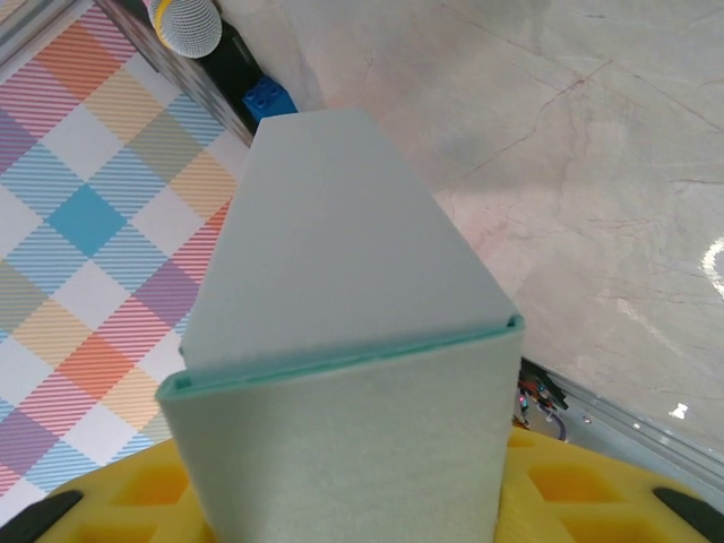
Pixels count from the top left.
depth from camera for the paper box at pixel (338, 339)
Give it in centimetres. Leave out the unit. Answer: 5.1
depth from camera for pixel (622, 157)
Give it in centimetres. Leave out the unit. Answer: 15.3
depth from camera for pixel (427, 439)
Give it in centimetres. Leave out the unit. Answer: 5.5
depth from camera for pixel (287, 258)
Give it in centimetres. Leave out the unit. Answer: 6.8
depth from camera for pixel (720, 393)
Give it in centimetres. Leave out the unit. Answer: 22.7
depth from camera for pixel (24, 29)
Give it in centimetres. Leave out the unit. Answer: 64.4
